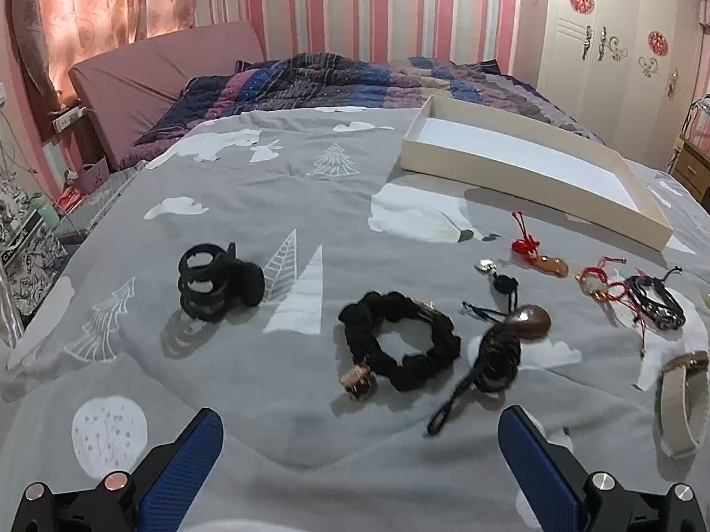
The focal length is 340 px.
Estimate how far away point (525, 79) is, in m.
1.91
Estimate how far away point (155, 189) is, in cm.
31.7
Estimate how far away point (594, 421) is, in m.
0.16
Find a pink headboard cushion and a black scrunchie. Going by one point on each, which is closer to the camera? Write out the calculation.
Pink headboard cushion: at (129, 86), depth ≈ 100.6 cm
Black scrunchie: at (362, 317), depth ≈ 18.7 cm
Compare the depths: 18.7 < 100.6
Answer: black scrunchie
